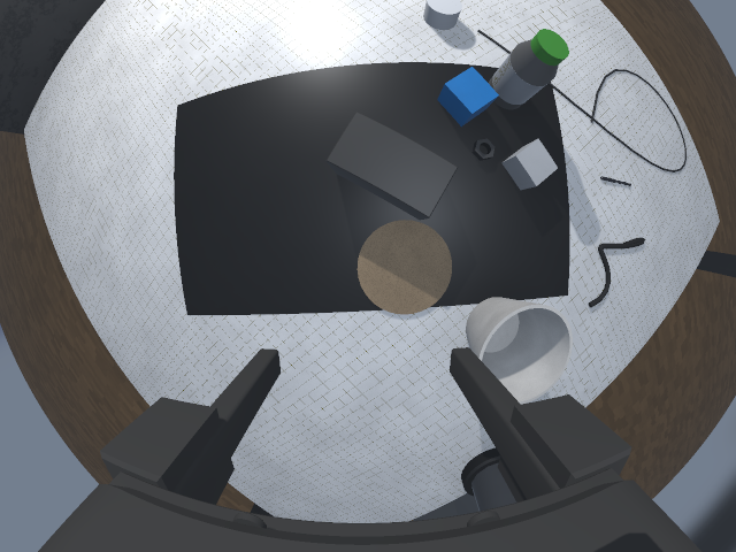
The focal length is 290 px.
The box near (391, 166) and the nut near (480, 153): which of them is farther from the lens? The nut
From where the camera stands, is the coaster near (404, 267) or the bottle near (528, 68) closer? The bottle
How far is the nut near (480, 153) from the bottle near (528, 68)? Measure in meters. ~0.098 m
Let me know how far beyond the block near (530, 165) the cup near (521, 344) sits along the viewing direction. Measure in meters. ~0.044 m
